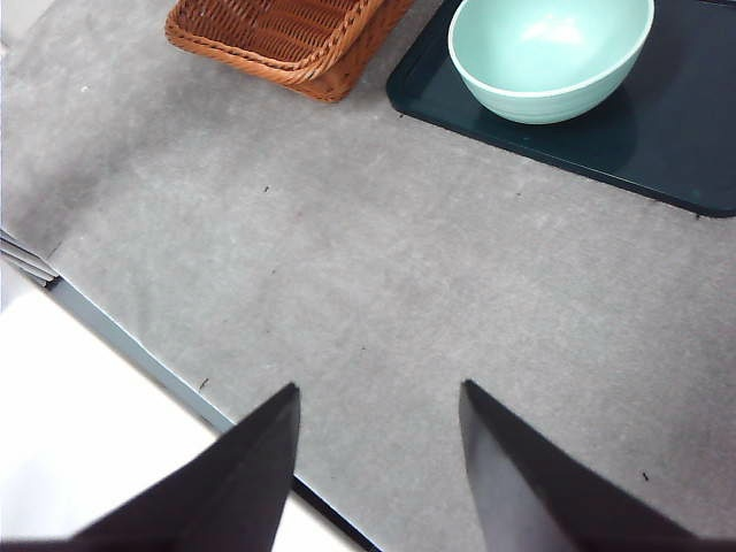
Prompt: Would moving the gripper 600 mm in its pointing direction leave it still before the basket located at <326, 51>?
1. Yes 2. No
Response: 2. No

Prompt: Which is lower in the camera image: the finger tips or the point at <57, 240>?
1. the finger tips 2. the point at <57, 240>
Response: 1. the finger tips

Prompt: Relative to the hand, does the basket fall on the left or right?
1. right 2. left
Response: 2. left

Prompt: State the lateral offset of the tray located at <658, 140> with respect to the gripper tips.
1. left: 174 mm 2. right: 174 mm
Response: 2. right: 174 mm

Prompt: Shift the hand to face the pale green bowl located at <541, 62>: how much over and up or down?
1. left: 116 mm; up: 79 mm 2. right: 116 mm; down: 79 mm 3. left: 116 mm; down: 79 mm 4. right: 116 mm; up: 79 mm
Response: 4. right: 116 mm; up: 79 mm

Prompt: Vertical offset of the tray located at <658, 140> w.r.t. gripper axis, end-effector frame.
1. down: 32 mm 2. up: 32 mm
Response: 2. up: 32 mm

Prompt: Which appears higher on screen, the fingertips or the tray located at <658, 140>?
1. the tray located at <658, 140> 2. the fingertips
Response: 1. the tray located at <658, 140>

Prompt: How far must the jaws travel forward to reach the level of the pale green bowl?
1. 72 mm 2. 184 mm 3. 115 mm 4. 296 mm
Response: 4. 296 mm

